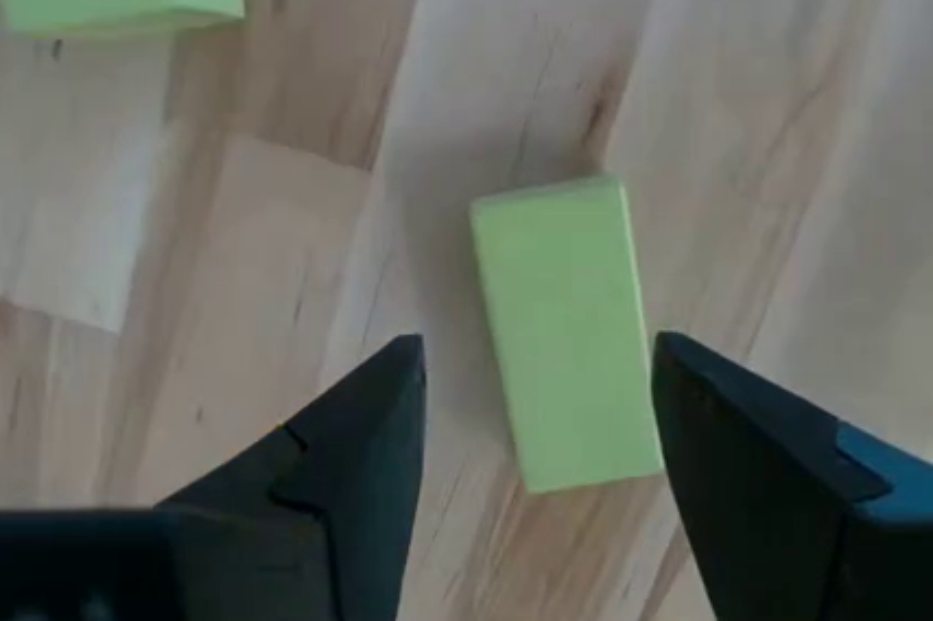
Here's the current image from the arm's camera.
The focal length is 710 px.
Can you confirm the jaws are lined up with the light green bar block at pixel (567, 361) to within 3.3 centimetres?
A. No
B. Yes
B. Yes
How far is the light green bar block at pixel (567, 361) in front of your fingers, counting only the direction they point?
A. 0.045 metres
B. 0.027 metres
B. 0.027 metres
